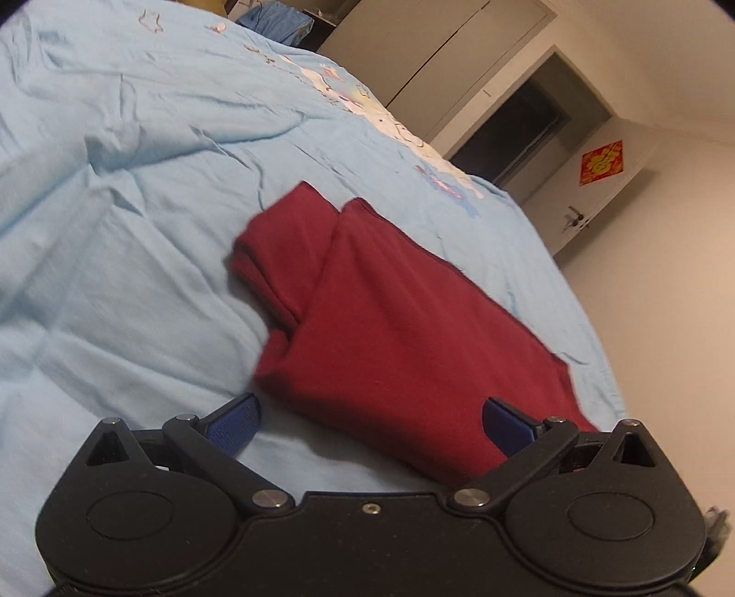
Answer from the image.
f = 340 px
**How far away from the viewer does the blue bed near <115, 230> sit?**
It's roughly 13.3cm from the lens.

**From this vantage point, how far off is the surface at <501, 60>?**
Looks like 219.6cm.

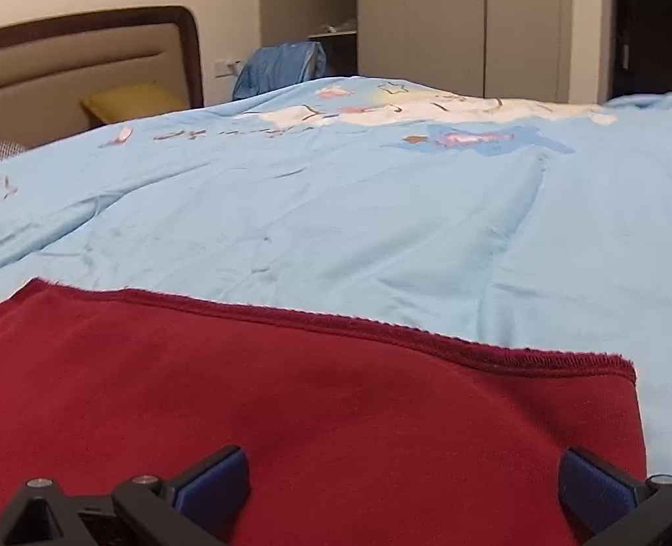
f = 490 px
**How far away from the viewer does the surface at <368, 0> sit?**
It's roughly 281.4cm from the lens.

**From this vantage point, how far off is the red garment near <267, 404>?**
Looks like 17.6cm.

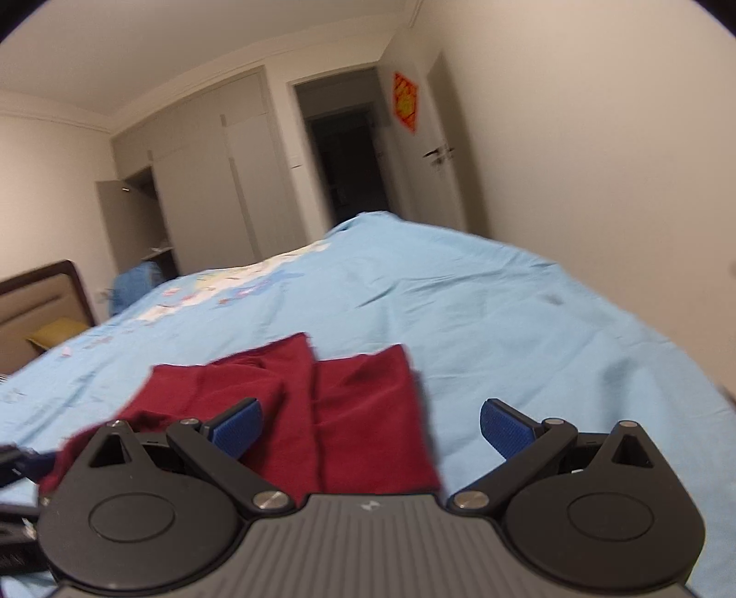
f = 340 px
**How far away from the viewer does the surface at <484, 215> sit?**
It's roughly 252.5cm from the lens.

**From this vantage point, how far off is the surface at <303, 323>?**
Looks like 50.0cm.

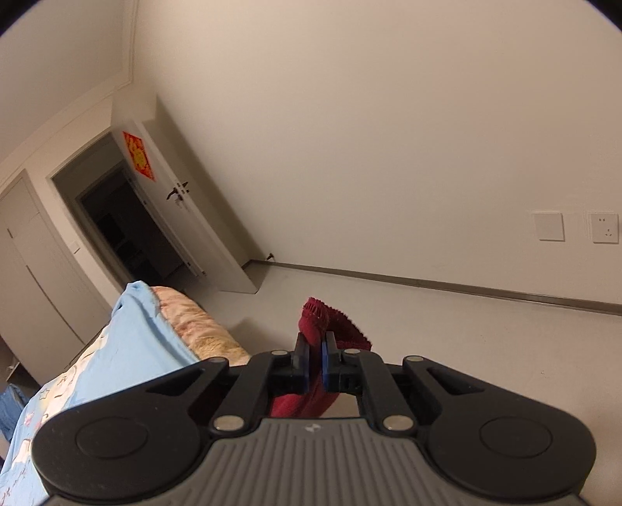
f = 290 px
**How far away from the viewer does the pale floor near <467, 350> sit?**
It's roughly 82.1cm from the lens.

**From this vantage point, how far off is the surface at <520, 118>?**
Looks like 53.7cm.

